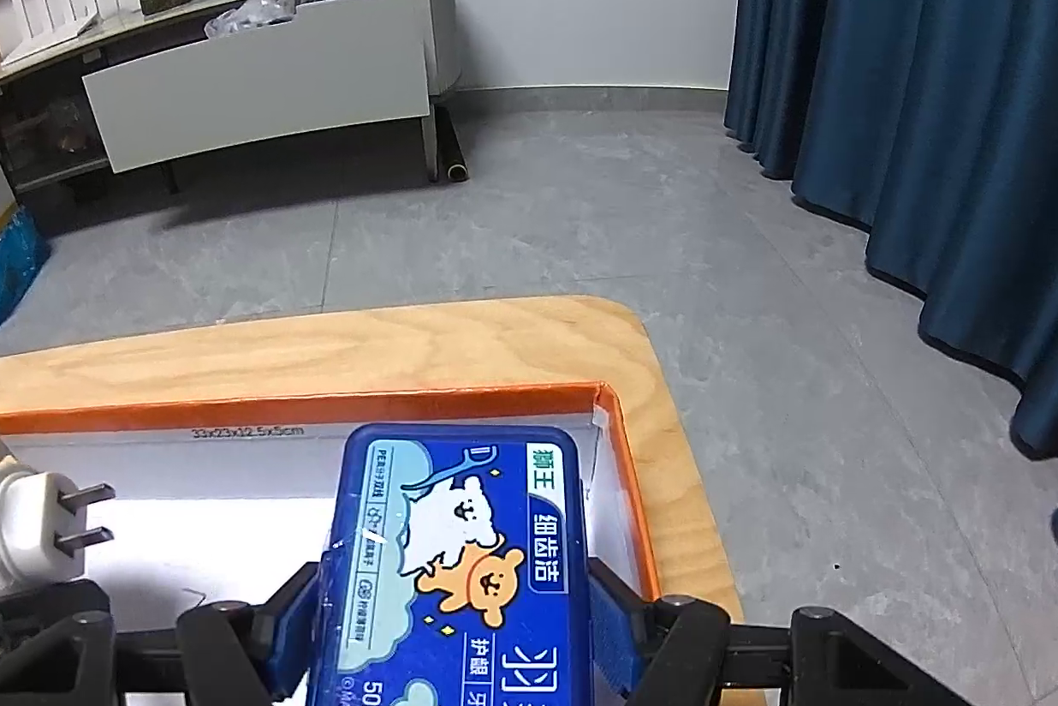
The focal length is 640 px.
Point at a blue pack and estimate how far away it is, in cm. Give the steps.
Pixel: (451, 627)
Opposite edges: (321, 592), (587, 592)
Span in pixels = 587 − 321 = 266 px
Actual span ≈ 4.9 cm
Depth = focal length × actual span / span in pixels = 640 × 4.9 / 266 = 11.8 cm
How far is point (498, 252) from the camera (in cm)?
101.6
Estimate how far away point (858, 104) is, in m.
0.876
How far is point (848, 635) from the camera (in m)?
0.075
